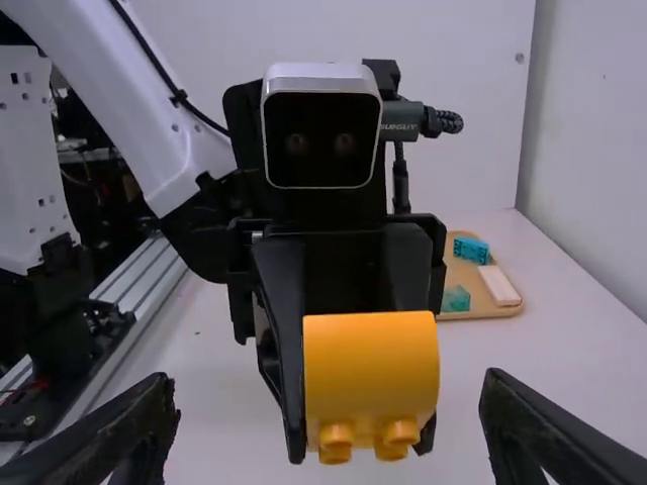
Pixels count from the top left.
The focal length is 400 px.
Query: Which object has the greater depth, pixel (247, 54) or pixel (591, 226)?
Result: pixel (247, 54)
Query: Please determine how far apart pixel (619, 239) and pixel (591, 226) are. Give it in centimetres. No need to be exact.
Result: 6
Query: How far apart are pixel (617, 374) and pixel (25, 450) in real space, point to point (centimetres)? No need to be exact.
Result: 61
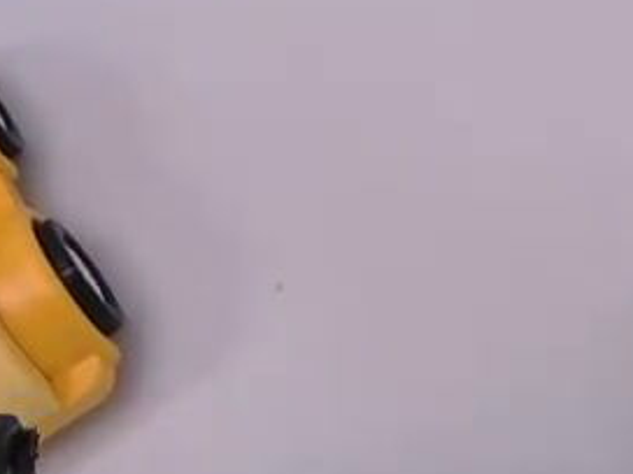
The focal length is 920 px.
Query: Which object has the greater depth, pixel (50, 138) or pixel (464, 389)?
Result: pixel (50, 138)
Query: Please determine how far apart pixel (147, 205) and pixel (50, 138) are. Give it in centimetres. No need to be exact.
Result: 3
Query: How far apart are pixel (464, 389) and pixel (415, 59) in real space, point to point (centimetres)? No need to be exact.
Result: 8
